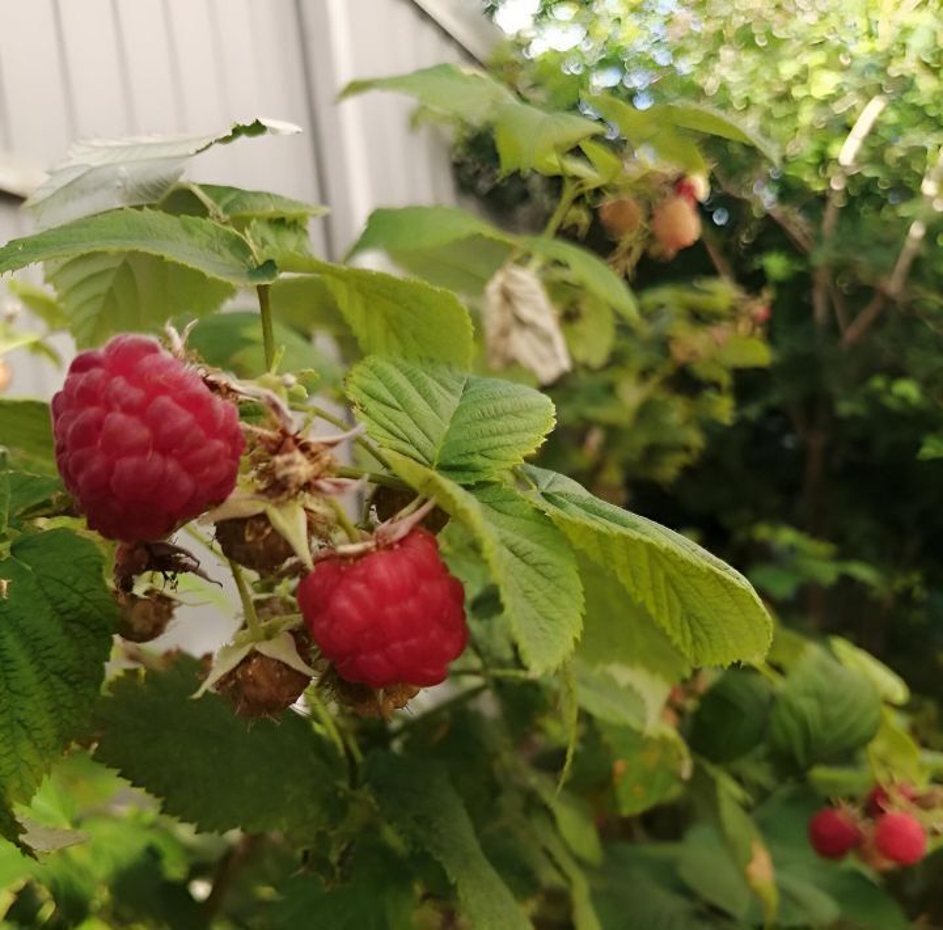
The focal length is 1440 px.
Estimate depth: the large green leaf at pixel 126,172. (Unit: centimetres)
About 18.2 cm
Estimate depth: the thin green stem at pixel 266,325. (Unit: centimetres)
About 18.0 cm
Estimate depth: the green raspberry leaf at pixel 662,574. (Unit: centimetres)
About 16.9 cm
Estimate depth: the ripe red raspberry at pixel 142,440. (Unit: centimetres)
About 14.8 cm
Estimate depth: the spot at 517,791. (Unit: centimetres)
About 26.1 cm
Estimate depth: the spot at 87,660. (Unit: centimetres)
About 16.7 cm
